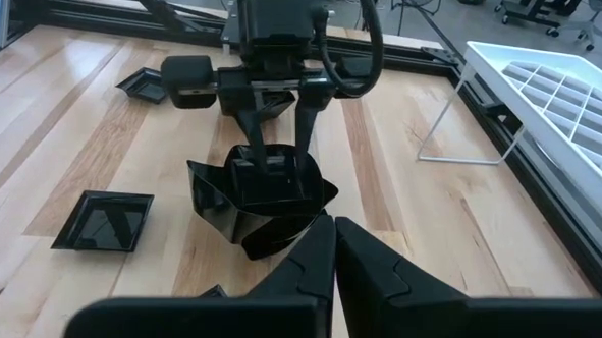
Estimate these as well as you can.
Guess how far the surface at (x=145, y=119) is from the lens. roughly 413mm
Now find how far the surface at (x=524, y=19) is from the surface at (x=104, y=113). roughly 5062mm
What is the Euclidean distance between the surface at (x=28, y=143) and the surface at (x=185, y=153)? roughly 165mm
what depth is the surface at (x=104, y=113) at roughly 410mm
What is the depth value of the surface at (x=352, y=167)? roughly 407mm
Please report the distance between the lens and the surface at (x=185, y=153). roughly 381mm
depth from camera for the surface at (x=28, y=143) roughly 355mm
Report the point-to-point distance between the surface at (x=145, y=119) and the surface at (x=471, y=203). roughly 414mm
